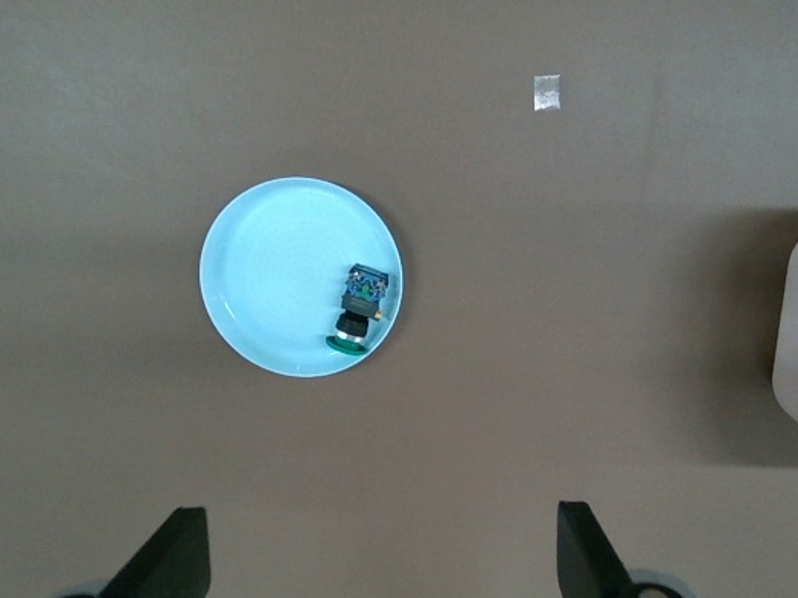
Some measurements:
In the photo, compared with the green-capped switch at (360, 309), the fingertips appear lower.
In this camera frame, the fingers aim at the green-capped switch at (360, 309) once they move up.
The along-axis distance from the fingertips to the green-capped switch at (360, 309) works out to 36.5 cm.
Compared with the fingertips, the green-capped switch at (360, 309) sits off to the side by 4.7 cm left.
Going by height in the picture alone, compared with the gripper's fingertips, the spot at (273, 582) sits lower.
